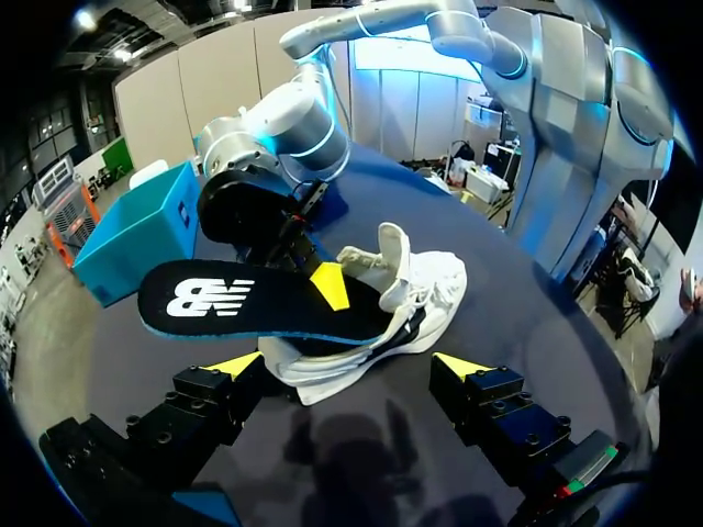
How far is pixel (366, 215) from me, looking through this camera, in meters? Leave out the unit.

0.489

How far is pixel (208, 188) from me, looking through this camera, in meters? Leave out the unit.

0.167

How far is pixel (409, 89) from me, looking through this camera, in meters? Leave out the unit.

1.813

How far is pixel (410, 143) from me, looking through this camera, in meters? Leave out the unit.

2.321

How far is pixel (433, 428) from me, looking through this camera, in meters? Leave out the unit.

0.201

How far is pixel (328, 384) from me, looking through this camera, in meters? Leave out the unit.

0.224

